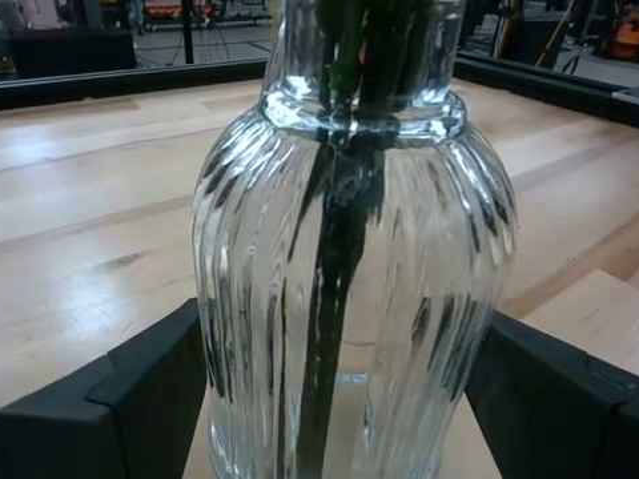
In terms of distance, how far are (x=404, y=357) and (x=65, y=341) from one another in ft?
0.41

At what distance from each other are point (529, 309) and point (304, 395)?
12.7 cm

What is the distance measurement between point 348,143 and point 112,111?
1.141ft

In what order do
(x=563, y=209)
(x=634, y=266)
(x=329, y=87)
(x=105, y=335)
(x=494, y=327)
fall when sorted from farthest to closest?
(x=563, y=209)
(x=634, y=266)
(x=105, y=335)
(x=494, y=327)
(x=329, y=87)

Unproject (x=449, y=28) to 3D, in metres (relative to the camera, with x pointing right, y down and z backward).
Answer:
(0.019, -0.031, -0.065)

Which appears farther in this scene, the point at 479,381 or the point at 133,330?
the point at 133,330

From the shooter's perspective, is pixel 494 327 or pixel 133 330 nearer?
pixel 494 327

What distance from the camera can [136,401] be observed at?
0.213ft

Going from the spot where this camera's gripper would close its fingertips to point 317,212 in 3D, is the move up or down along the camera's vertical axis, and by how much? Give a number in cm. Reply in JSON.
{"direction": "up", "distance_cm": 2.5}

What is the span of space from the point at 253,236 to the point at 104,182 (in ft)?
0.68

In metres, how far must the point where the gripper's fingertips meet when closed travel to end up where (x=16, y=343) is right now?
0.12

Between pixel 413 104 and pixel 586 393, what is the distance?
5.0cm

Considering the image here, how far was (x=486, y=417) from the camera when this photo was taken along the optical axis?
0.09 m

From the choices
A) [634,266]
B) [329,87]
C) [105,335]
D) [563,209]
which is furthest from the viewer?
[563,209]

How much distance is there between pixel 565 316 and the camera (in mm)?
173

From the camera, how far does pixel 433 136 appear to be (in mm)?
71

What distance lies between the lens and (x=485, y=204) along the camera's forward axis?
0.07 m

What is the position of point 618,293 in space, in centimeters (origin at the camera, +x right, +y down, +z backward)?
(12.4, 2.3, -18.6)

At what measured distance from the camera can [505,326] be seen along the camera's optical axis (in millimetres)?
90

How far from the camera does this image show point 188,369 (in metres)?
0.09

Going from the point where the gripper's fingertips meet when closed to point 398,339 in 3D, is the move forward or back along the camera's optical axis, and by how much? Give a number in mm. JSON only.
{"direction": "back", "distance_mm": 33}

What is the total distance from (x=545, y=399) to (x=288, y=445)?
4.9 centimetres

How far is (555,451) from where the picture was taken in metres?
0.07

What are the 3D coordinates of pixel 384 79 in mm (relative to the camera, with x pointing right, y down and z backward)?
(9, -24, -65)

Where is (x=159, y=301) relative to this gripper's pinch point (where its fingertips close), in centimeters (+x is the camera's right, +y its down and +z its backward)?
(-6.7, 0.4, -5.6)

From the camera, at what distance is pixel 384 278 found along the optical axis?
2.82 inches

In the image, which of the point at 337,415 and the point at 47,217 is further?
the point at 47,217
